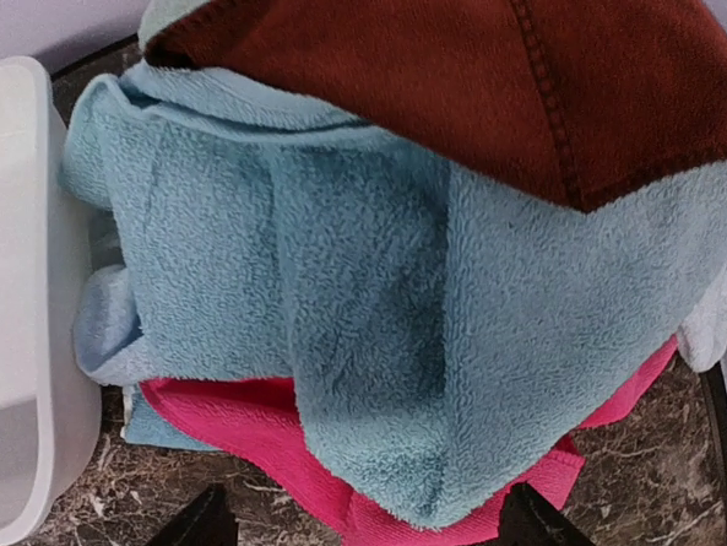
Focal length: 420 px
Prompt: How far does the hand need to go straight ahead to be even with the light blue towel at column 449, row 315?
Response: 0.043 m

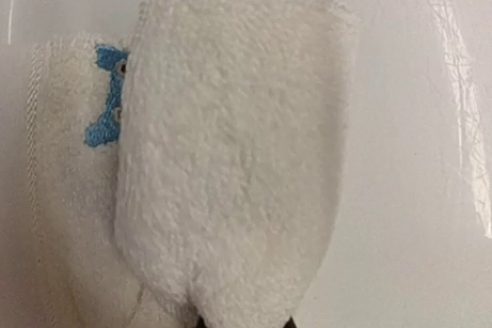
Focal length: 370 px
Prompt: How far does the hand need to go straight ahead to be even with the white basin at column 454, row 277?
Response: 0.017 m

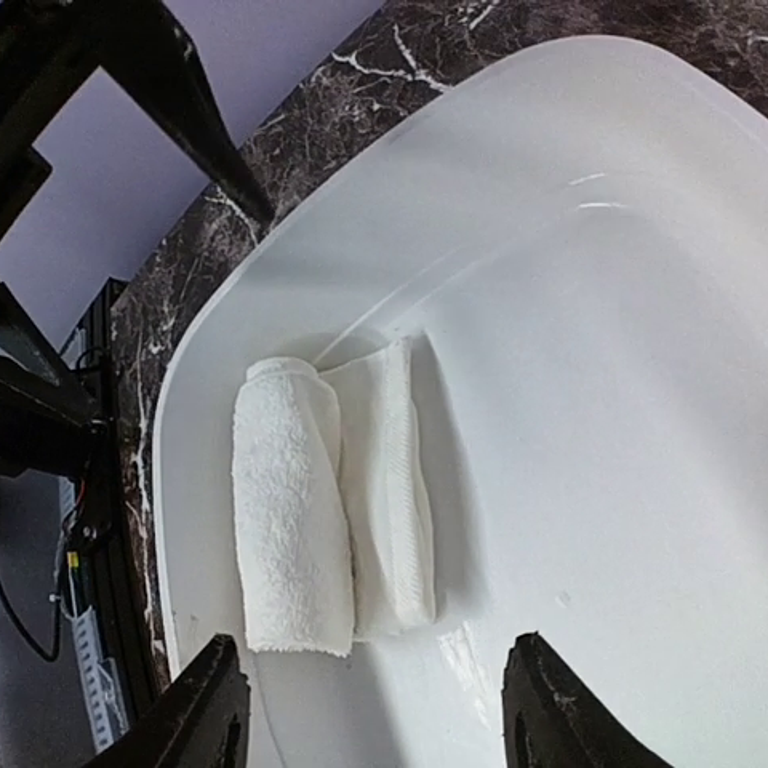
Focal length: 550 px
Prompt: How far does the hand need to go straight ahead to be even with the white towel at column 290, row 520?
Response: 0.107 m

